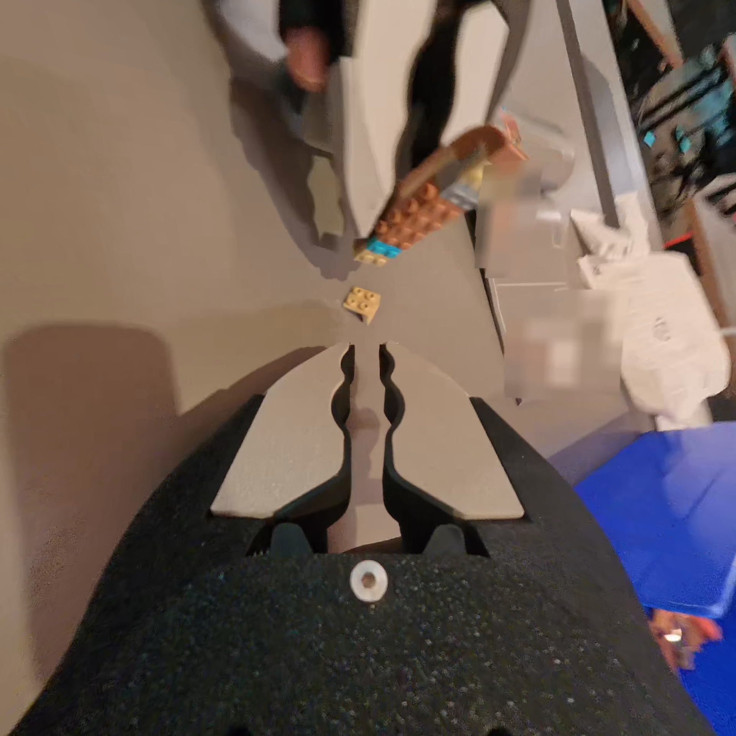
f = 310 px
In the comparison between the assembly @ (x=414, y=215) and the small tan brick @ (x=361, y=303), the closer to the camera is the assembly.
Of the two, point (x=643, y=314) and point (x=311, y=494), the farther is point (x=643, y=314).
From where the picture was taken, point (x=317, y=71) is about eleven centimetres away.
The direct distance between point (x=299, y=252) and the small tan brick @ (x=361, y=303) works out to four centimetres.
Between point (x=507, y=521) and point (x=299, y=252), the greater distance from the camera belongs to point (x=299, y=252).
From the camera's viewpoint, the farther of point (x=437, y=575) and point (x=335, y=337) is point (x=335, y=337).
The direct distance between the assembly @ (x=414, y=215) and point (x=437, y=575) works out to eleven centimetres.
